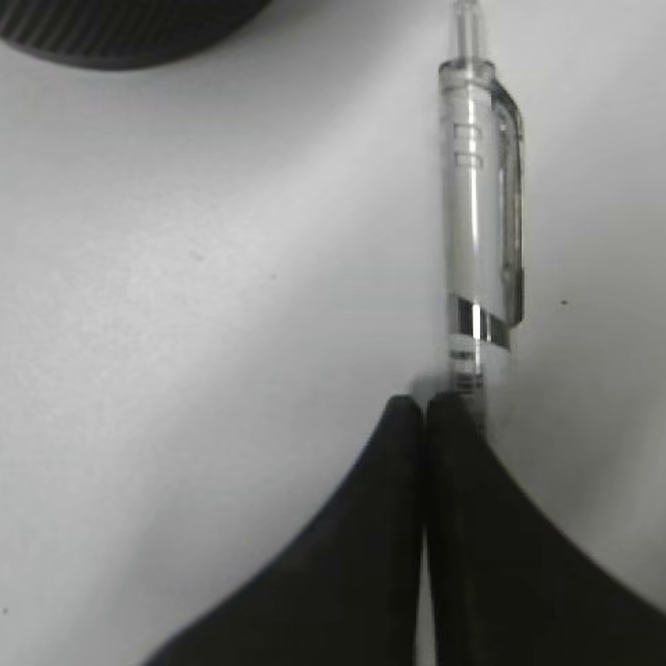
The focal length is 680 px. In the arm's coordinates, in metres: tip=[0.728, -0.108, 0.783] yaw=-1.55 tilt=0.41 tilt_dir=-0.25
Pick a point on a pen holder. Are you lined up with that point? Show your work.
Pen holder: at (85, 33)
Going straight down, the gripper lands at: (423, 442)
Offset right in the picture ≈ -0.053 m
Offset up in the picture ≈ 0.067 m
Picture right, in the arm's axes = (cos(yaw), sin(yaw)) = (cos(-1.55), sin(-1.55)) = (0.021, -1.000)
Picture up, in the arm's axes = (-sin(yaw), cos(yaw)) = (1.000, 0.021)
Move = offset right * picture right + offset up * picture up = -0.053 * (0.021, -1.000) + 0.067 * (1.000, 0.021) = (0.066, 0.054) m
Target = tip + move = (0.728, -0.108) + (0.066, 0.054) = (0.794, -0.054) m
Distance to move = sqrt(0.066^2 + 0.054^2) = 0.085 m
Lined up (within 0.02 m)? 0.085 >= 0.02, so no
